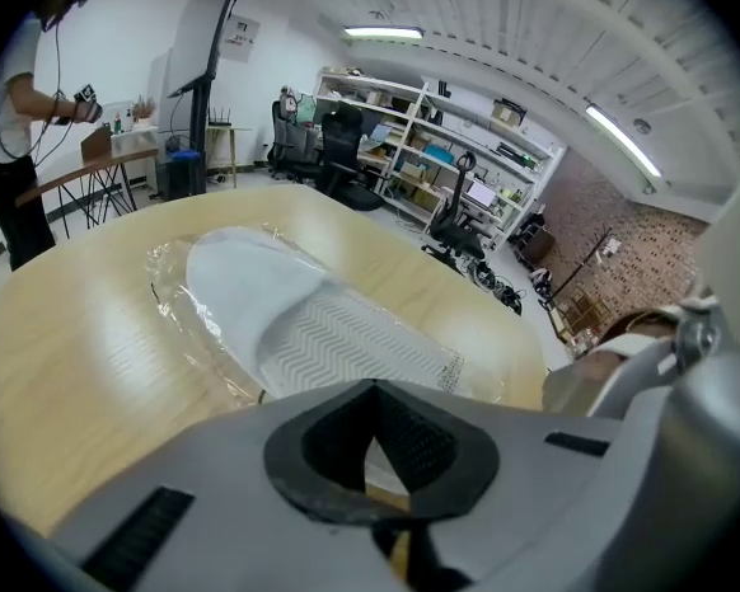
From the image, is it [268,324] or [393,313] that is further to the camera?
[393,313]

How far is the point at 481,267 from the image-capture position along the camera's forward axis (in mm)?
2295

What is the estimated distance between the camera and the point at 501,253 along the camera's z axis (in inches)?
140.71

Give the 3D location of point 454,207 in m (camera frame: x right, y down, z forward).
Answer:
(0.762, -0.793, 1.547)

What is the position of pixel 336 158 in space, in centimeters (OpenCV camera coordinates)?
(-28.9, -116.9, 139.8)

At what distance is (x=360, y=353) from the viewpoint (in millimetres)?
151

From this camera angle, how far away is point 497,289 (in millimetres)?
2148

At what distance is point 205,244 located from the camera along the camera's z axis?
168 millimetres

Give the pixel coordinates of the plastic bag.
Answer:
(181, 289)

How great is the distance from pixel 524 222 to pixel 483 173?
1.930 m

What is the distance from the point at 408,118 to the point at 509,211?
1990 mm

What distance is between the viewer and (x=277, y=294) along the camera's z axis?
0.521 ft

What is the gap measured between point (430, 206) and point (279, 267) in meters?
3.811

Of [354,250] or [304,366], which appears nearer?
[304,366]

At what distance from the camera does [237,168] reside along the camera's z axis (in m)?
2.154

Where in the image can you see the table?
(79, 352)

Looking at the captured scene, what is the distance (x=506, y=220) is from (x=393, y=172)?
6.123 feet

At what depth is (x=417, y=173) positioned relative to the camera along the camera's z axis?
2322mm

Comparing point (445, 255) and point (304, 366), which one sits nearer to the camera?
point (304, 366)
